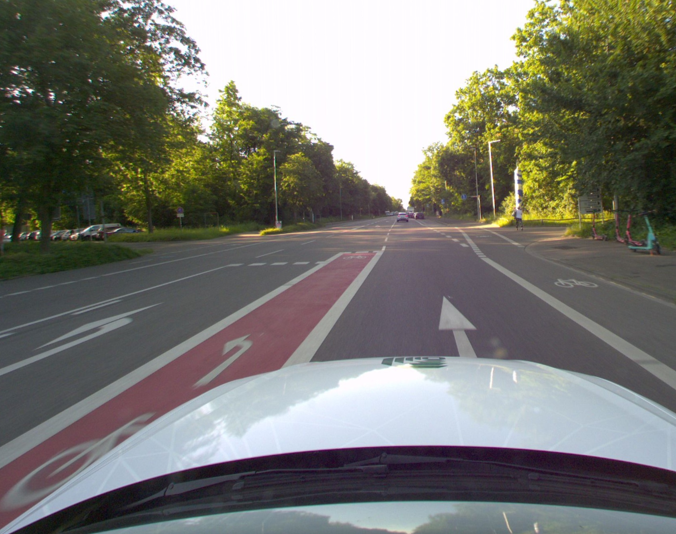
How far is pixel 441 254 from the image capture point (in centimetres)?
1274

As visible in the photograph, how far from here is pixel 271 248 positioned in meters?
19.7

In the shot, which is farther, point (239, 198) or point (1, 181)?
point (239, 198)

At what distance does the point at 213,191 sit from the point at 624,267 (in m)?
63.0

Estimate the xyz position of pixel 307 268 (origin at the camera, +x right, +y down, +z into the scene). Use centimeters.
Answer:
(-76, 0, 1130)

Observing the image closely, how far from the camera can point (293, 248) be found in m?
18.4

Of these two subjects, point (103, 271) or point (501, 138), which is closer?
point (103, 271)

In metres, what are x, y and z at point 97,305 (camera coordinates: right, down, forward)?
(-4.15, 0.59, 8.01)

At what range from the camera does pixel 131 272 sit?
1335cm

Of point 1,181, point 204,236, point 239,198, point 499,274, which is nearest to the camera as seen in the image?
point 499,274

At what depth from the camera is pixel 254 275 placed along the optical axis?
34.8 feet

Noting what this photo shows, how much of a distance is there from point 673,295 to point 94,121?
16.1 metres

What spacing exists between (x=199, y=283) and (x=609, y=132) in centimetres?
1345

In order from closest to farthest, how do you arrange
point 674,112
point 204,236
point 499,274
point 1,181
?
1. point 499,274
2. point 674,112
3. point 1,181
4. point 204,236

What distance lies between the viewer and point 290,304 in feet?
22.7

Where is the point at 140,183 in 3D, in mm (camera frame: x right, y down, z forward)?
(-20721, -9203, 45720)

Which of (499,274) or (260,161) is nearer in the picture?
(499,274)

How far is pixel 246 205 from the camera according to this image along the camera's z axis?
2282 inches

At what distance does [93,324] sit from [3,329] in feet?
3.86

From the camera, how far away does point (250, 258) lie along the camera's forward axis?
1504 cm

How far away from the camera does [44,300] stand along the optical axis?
9.27 meters

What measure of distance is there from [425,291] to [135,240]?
41987 mm

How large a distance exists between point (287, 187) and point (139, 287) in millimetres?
36355
